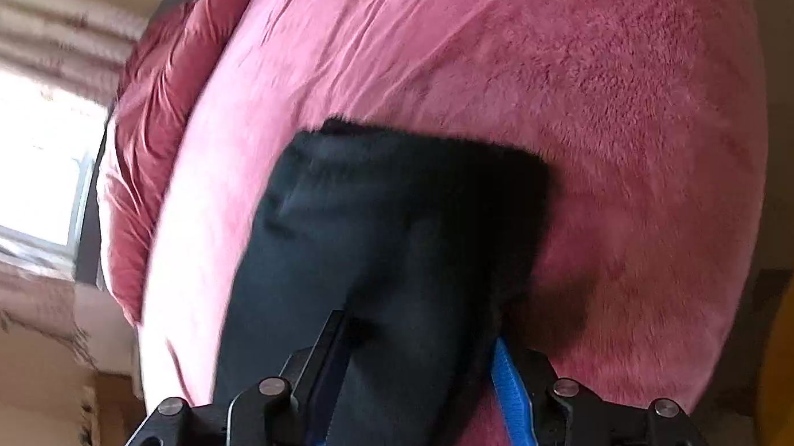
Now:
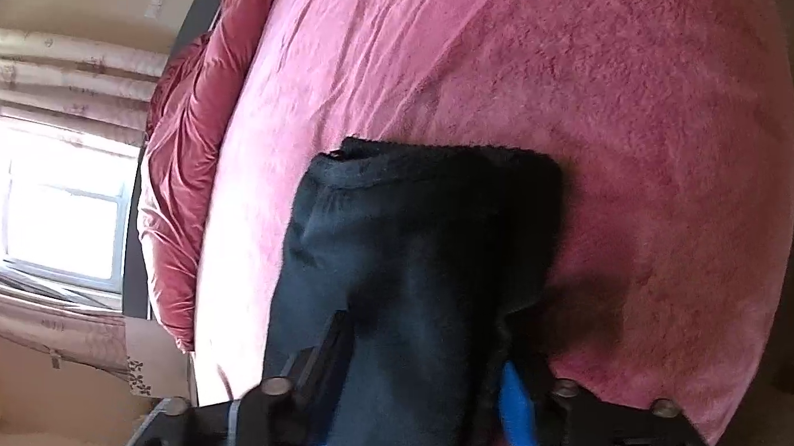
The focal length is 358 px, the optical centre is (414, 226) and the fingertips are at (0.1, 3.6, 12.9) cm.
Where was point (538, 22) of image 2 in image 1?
[537, 30]
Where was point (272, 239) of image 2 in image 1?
[237, 214]
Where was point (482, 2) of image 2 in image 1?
[485, 4]
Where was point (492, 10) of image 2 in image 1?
[494, 12]
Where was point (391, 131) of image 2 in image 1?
[375, 116]
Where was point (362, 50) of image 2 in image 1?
[353, 34]
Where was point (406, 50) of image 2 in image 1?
[400, 39]
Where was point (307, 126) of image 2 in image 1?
[286, 103]
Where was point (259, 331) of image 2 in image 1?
[218, 306]
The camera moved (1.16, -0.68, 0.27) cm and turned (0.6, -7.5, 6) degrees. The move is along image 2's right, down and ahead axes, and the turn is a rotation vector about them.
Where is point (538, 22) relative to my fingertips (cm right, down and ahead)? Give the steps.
Same point in image 1: (537, 30)
Lens distortion: too large to triangulate
Depth ≈ 14.1 cm
Right of the camera ≈ 5.8 cm
Down from the camera ≈ -9.7 cm
Offset = (right, down, depth) − fingertips = (5.8, -9.7, 14.1) − (0.1, 3.6, 12.9) = (5.7, -13.3, 1.2) cm
If I closed now, would that point be between the fingertips? no
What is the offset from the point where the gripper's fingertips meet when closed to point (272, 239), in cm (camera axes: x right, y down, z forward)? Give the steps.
Same point in image 1: (237, 214)
Lens distortion: too large to triangulate
Depth ≈ 32.1 cm
Right of the camera ≈ -13.6 cm
Down from the camera ≈ 1.3 cm
Offset = (right, down, depth) − fingertips = (-13.6, 1.3, 32.1) − (0.1, 3.6, 12.9) = (-13.7, -2.3, 19.2) cm
If I closed now, would that point be between the fingertips? no
